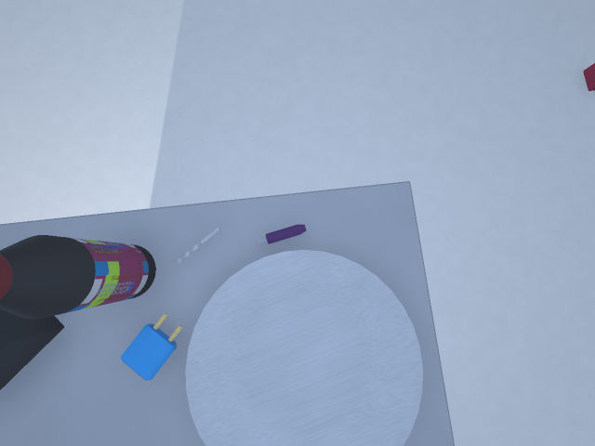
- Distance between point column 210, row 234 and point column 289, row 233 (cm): 8.2 cm
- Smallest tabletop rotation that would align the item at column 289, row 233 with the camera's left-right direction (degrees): 17°
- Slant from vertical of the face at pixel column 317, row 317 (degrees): 90°
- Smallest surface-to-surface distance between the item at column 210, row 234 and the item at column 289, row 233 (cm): 4.0 cm
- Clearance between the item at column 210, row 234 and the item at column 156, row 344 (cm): 5.0 cm
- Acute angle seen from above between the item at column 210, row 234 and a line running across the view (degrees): 40°
